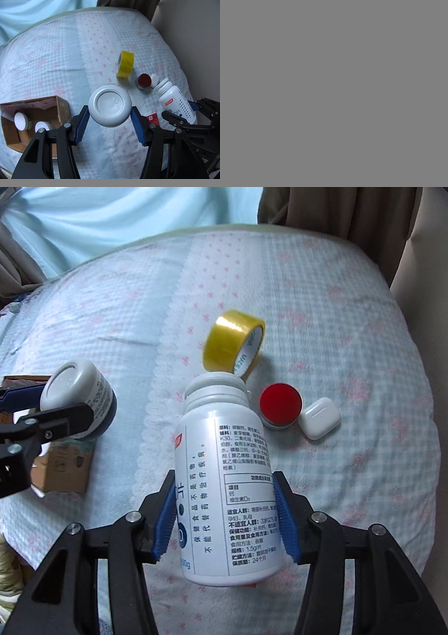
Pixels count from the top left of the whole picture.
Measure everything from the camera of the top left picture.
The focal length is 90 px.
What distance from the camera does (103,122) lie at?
0.091 m

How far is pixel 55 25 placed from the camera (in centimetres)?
37.2

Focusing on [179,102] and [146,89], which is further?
[146,89]

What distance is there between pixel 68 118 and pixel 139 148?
0.875 ft

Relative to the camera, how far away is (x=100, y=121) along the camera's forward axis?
0.302 ft

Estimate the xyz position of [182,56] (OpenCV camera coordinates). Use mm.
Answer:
(530, -233, 491)

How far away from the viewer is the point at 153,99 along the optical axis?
0.340 metres

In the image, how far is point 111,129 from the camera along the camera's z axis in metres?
0.295

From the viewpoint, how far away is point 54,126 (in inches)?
10.47

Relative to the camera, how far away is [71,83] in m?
0.318

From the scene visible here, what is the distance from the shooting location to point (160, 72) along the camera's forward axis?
370 mm

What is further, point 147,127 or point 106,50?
point 106,50

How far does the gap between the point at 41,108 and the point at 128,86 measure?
344mm

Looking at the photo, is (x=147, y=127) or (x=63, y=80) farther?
(x=63, y=80)

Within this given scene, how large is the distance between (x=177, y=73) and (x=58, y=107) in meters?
0.527

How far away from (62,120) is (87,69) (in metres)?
0.207

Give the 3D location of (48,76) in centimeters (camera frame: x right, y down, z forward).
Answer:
(-24.3, -4.9, 30.8)

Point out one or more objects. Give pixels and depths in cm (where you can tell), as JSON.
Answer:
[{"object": "yellow tape roll", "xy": [125, 66], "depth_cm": 27.3}, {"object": "white bottle", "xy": [110, 107], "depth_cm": 9.8}, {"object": "blue checked bedspread", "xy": [50, 60], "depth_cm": 32.2}, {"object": "wall", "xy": [193, 30]}, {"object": "cardboard box", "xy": [62, 106], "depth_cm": 22.3}, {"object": "red-lidded jar", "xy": [143, 81], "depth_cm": 31.4}]
